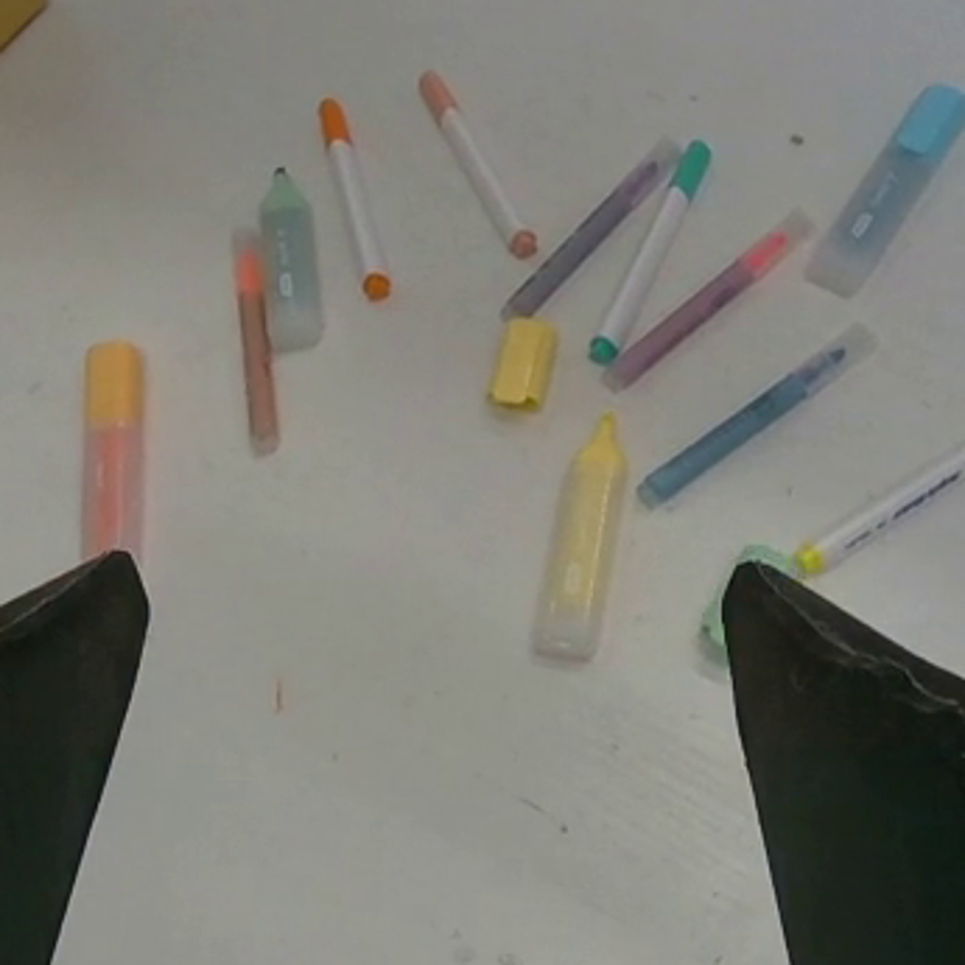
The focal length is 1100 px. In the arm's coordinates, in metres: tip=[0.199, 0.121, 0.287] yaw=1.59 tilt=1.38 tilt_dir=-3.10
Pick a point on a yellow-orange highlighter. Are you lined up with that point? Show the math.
Yellow-orange highlighter: at (116, 362)
Where the gripper would land if lowered vertically: (573, 869)
Offset right in the image ≈ -0.198 m
Offset up in the image ≈ 0.217 m
Image right, in the arm's axes = (cos(yaw), sin(yaw)) = (cos(1.59), sin(1.59)) = (-0.019, 1.000)
Image up, in the arm's axes = (-sin(yaw), cos(yaw)) = (-1.000, -0.019)
Move = offset right × image right + offset up × image up = -0.198 × (-0.019, 1.000) + 0.217 × (-1.000, -0.019) = (-0.213, -0.202) m
Target = tip + move = (0.199, 0.121) + (-0.213, -0.202) = (-0.014, -0.081) m
Distance to move = √((-0.213)² + (-0.202)²) = 0.294 m
Lined up (within 0.02 m)? 0.294 ≥ 0.02, so no
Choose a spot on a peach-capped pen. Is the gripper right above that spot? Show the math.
Peach-capped pen: at (437, 96)
Where the gripper would land if lowered vertically: (573, 869)
Offset right in the image ≈ -0.054 m
Offset up in the image ≈ 0.367 m
Image right, in the arm's axes = (cos(yaw), sin(yaw)) = (cos(1.59), sin(1.59)) = (-0.019, 1.000)
Image up, in the arm's axes = (-sin(yaw), cos(yaw)) = (-1.000, -0.019)
Move = offset right × image right + offset up × image up = -0.054 × (-0.019, 1.000) + 0.367 × (-1.000, -0.019) = (-0.366, -0.061) m
Target = tip + move = (0.199, 0.121) + (-0.366, -0.061) = (-0.167, 0.060) m
Distance to move = √((-0.366)² + (-0.061)²) = 0.371 m
Lined up (within 0.02 m)? 0.371 ≥ 0.02, so no
